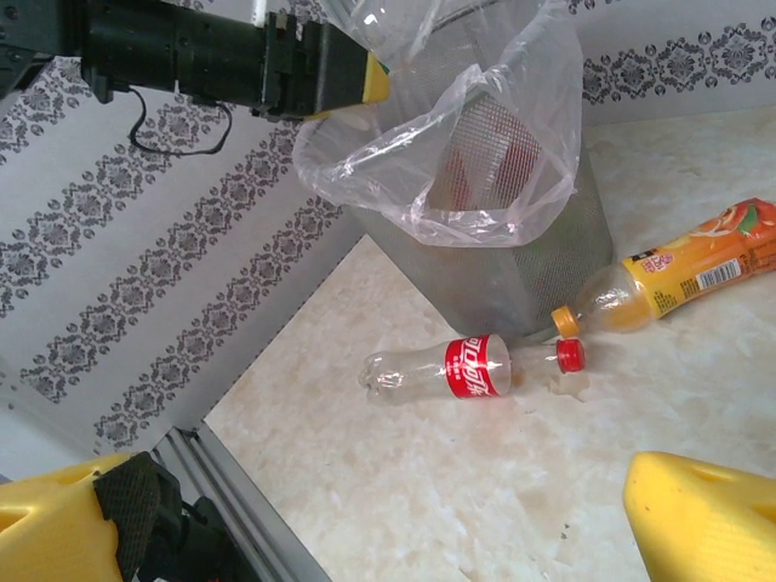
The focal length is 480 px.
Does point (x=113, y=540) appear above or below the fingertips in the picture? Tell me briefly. Point (x=113, y=540) appears below the fingertips in the picture.
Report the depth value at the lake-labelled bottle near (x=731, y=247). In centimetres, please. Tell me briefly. It's 39.7 cm away.
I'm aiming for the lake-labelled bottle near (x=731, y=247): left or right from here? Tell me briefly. From what I can see, right.
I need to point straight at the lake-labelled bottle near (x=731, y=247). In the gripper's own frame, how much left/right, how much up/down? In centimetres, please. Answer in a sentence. Move the gripper 29.0 cm to the right and 6.4 cm down.
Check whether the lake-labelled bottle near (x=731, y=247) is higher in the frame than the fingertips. Yes.
